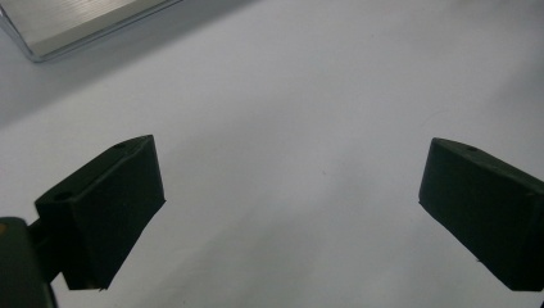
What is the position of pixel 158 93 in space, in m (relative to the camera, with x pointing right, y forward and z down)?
(-0.075, 0.183, -0.040)

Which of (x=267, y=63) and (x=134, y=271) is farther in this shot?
(x=267, y=63)

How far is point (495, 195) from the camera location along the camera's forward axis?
0.068 metres

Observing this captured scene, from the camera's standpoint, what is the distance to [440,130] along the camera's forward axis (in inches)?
6.50

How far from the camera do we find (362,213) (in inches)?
5.43

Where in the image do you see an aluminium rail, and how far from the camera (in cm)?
(78, 19), 20.2 cm

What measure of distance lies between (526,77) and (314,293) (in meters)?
0.204

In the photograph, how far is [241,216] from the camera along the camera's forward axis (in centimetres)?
13.8

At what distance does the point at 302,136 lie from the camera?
163 mm

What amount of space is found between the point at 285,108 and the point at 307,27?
87 mm

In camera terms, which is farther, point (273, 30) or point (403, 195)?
point (273, 30)

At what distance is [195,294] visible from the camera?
119mm

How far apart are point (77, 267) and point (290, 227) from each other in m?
0.090

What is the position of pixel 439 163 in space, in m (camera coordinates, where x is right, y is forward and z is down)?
(0.052, 0.086, 0.003)

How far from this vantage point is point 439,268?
12.3 centimetres

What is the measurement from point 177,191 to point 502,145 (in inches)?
7.23

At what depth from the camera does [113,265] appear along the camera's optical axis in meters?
0.069

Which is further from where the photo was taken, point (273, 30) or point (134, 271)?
point (273, 30)
